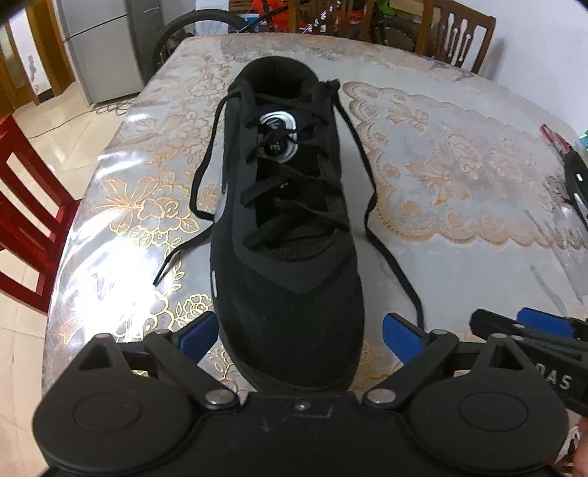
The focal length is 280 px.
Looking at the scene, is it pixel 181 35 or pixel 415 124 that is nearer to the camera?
pixel 415 124

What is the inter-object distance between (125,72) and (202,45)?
1525 millimetres

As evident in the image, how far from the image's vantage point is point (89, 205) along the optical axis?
232 millimetres

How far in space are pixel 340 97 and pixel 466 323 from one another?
0.332m

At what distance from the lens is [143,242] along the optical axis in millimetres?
220

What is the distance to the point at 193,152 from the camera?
0.895 ft

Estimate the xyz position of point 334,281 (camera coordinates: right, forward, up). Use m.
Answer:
(0.018, 0.148, -0.016)

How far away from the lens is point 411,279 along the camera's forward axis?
22.9cm

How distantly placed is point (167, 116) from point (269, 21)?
1.236 meters

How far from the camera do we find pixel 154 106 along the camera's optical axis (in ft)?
1.024

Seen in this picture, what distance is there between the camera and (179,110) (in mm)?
309

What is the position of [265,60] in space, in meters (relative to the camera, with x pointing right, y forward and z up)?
(-0.033, 0.207, 0.177)

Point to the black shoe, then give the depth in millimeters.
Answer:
(290, 228), 148 millimeters

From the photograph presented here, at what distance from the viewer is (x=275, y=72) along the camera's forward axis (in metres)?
0.208

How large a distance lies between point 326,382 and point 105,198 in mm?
278

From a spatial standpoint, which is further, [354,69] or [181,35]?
[181,35]

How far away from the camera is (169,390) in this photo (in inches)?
2.22

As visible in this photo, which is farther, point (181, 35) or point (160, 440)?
point (181, 35)
